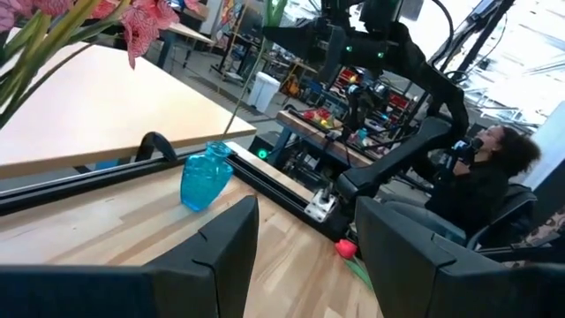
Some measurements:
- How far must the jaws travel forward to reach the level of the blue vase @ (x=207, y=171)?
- ~0.368 m
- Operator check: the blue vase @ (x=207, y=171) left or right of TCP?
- left
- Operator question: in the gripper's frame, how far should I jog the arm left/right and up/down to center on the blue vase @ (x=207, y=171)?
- left 0.147 m, down 0.133 m
